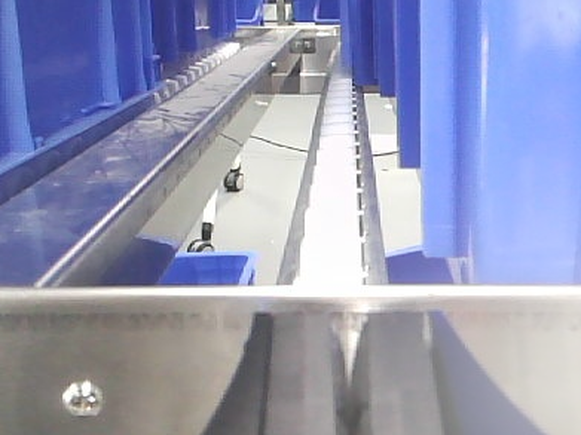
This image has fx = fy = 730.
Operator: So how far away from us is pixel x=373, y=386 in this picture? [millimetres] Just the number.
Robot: 92
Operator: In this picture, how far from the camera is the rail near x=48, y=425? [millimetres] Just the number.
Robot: 201
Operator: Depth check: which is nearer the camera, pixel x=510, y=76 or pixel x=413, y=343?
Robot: pixel x=413, y=343
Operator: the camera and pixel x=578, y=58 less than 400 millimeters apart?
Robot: Yes
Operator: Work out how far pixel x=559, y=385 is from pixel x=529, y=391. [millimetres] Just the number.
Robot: 8
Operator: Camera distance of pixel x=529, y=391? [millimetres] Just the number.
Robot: 197
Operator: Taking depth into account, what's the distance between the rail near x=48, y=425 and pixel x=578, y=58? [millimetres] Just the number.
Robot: 164
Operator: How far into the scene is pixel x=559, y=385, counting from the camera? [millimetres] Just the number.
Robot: 197
